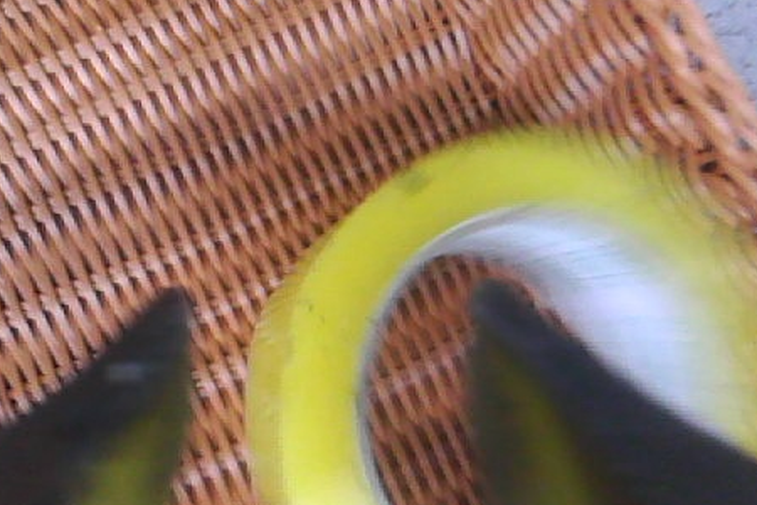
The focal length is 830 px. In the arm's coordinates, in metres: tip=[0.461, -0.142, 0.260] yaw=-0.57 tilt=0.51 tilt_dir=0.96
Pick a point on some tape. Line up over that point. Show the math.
Tape: pixel (648, 280)
Spot straight below the gripper: (306, 341)
Offset right in the picture ~ 0.086 m
Offset up in the picture ~ 0.016 m
Picture right, in the arm's axes = (cos(yaw), sin(yaw)) = (cos(-0.57), sin(-0.57)) = (0.842, -0.540)
Picture up, in the arm's axes = (-sin(yaw), cos(yaw)) = (0.540, 0.842)
Move = offset right * picture right + offset up * picture up = 0.086 * (0.842, -0.540) + 0.016 * (0.540, 0.842) = (0.081, -0.033) m
Target = tip + move = (0.461, -0.142) + (0.081, -0.033) = (0.542, -0.175) m
Distance to move = sqrt(0.081**2 + (-0.033)**2) = 0.087 m
Lined up already (within 0.02 m)? 0.087 >= 0.02, so no
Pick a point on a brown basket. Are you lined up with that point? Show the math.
Brown basket: pixel (125, 27)
Spot straight below the gripper: (306, 341)
Offset right in the picture ~ -0.055 m
Offset up in the picture ~ 0.085 m
Picture right, in the arm's axes = (cos(yaw), sin(yaw)) = (cos(-0.57), sin(-0.57)) = (0.842, -0.540)
Picture up, in the arm's axes = (-sin(yaw), cos(yaw)) = (0.540, 0.842)
Move = offset right * picture right + offset up * picture up = -0.055 * (0.842, -0.540) + 0.085 * (0.540, 0.842) = (0.000, 0.101) m
Target = tip + move = (0.461, -0.142) + (0.000, 0.101) = (0.461, -0.041) m
Distance to move = sqrt(0.000**2 + 0.101**2) = 0.101 m
Lined up (within 0.02 m)? 0.101 >= 0.02, so no
